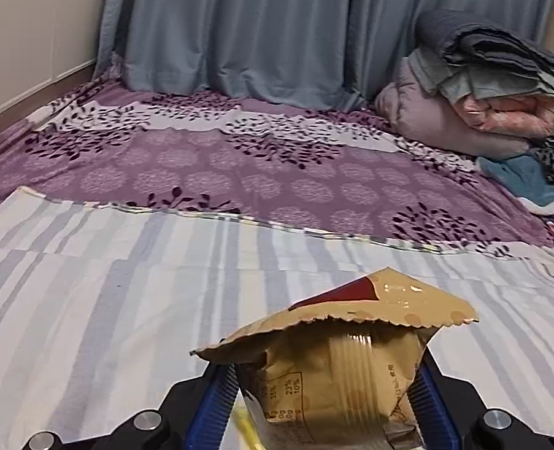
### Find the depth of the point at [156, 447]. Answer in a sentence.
From the lens, the point at [156, 447] is about 6.8 cm away.

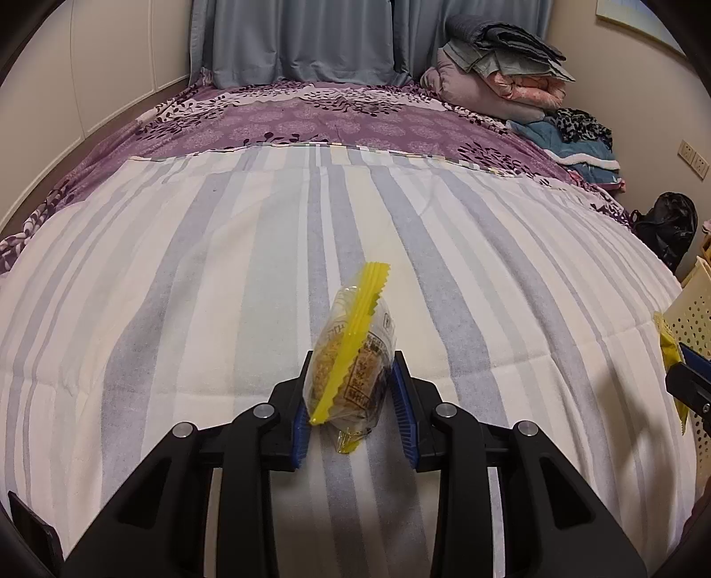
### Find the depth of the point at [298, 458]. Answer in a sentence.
From the lens, the point at [298, 458] is about 6.6 cm away.

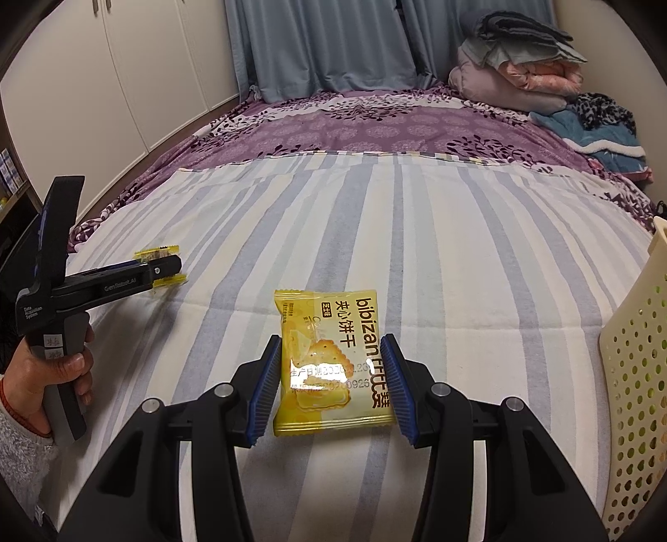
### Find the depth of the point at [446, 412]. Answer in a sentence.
From the lens, the point at [446, 412] is about 6.2 cm away.

